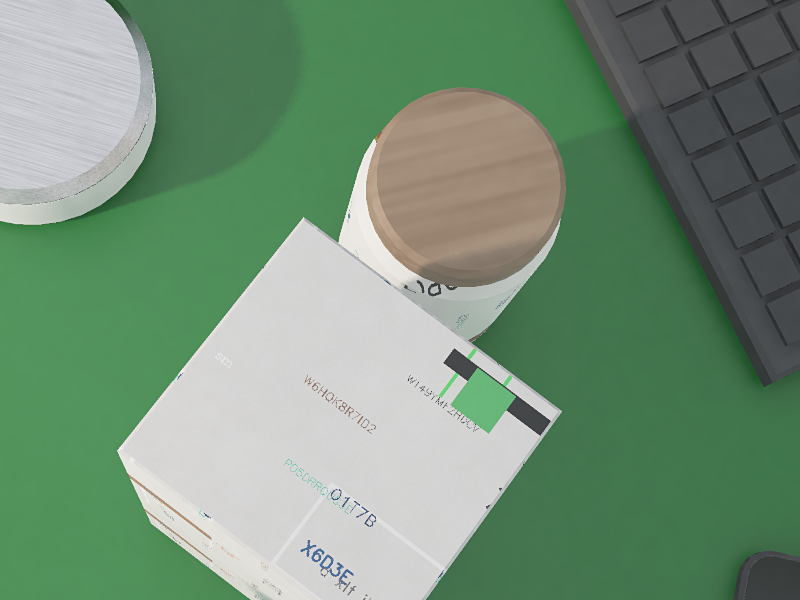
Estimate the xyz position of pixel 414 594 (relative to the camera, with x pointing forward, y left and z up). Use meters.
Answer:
(0.366, -0.003, -0.065)

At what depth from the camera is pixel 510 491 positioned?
1.889 feet

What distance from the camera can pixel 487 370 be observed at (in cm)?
37.9

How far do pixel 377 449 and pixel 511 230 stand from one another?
121 millimetres

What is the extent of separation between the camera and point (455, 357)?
1.243 ft

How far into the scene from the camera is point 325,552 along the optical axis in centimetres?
36.6

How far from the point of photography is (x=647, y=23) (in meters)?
0.60

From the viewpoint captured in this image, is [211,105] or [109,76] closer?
[109,76]

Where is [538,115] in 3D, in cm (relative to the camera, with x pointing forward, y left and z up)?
(60.6, -5.1, 6.7)

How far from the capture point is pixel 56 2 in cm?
55.9

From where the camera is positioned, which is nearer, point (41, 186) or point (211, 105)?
point (41, 186)

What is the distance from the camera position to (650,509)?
58.0 centimetres

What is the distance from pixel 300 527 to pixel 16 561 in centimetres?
21.7

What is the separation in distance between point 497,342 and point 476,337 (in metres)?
0.01

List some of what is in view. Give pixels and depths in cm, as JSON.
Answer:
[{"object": "box", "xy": [331, 436], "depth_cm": 37.2}]

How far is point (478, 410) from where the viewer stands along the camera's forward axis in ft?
1.24

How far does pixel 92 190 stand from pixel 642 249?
19.6cm
